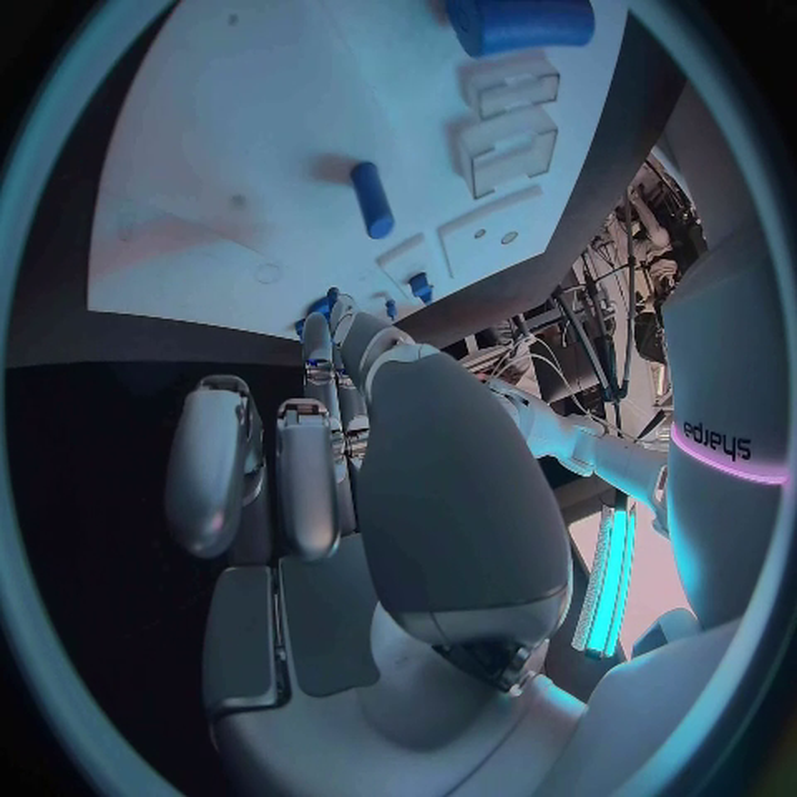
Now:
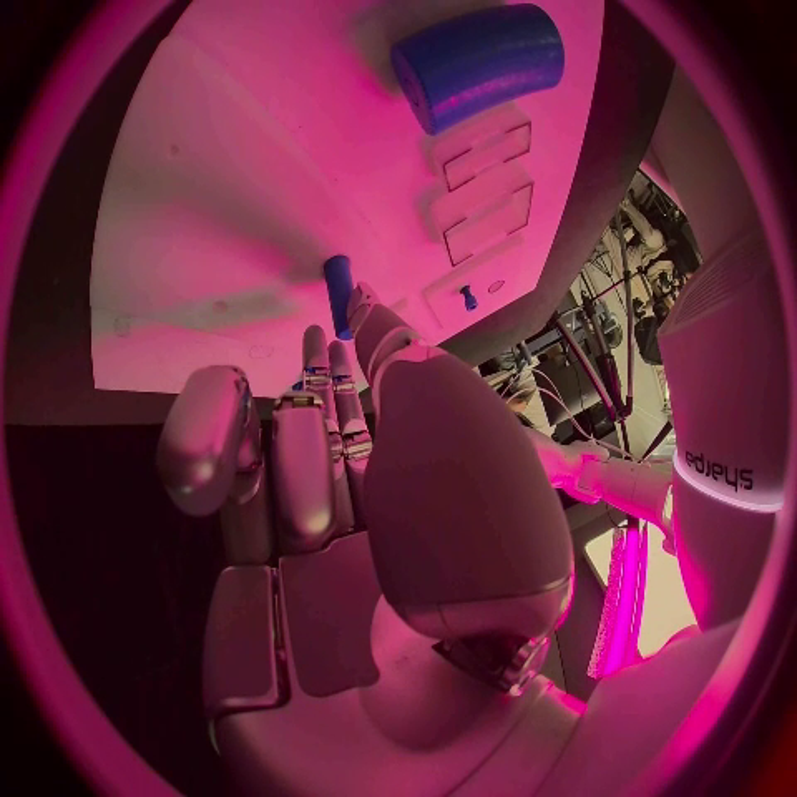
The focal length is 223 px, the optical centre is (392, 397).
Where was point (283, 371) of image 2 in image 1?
[292, 300]
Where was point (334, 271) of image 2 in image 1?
[365, 174]
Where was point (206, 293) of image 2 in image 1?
[226, 184]
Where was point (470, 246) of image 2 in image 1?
[493, 182]
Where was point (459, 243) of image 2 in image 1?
[483, 176]
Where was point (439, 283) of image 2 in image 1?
[456, 222]
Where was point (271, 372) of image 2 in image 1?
[279, 301]
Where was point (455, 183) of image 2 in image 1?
[488, 113]
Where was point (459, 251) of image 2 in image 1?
[482, 184]
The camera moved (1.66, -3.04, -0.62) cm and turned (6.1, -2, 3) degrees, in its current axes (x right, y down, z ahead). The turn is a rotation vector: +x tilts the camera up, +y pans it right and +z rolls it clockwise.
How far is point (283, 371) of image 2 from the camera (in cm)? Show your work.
Match in image 1: (292, 300)
Lens distortion: too large to triangulate
Depth by eye: about 22.8 cm
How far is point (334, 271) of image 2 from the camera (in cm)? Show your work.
Match in image 1: (365, 174)
Lens distortion: too large to triangulate
Depth by eye: about 11.8 cm
